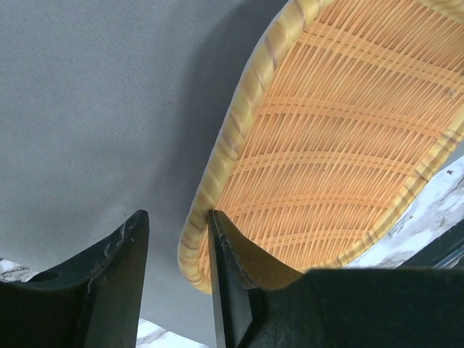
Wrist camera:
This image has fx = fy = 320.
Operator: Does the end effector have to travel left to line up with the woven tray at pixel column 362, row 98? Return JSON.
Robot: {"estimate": false}
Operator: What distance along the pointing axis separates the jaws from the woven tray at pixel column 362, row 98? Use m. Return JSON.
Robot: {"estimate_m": 0.07}
